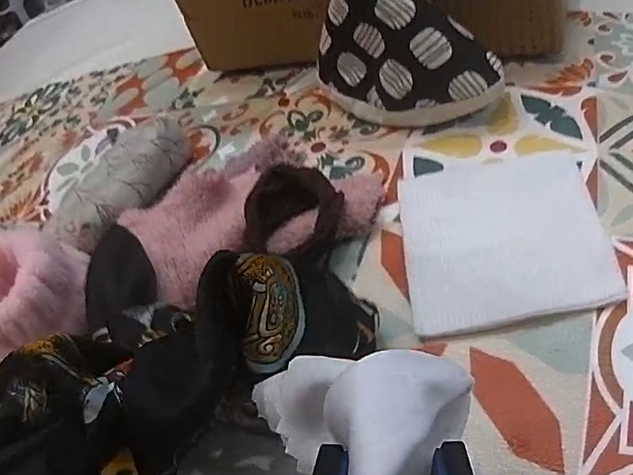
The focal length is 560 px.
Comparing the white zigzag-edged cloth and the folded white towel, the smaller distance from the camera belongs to the white zigzag-edged cloth.
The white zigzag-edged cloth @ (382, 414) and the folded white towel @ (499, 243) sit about 12 centimetres from each other.
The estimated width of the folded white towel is 8 centimetres.
